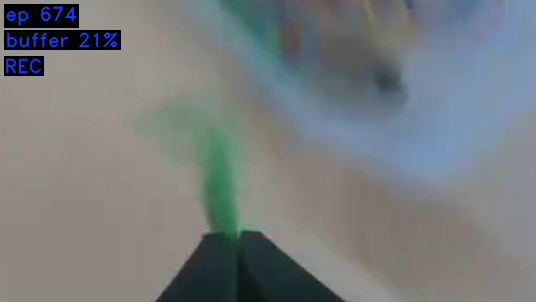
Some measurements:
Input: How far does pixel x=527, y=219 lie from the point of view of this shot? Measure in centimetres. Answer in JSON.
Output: {"value_cm": 29.3}
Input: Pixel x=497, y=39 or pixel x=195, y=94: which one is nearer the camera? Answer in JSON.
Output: {"value": "pixel x=195, y=94"}
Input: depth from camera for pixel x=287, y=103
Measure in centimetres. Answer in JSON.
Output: {"value_cm": 25.6}
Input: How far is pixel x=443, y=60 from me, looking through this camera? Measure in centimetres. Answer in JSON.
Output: {"value_cm": 27.8}
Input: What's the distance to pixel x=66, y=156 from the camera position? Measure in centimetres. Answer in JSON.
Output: {"value_cm": 22.8}
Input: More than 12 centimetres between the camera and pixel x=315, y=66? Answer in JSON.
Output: {"value": true}
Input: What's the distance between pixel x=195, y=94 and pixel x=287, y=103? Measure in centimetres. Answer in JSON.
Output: {"value_cm": 4.1}
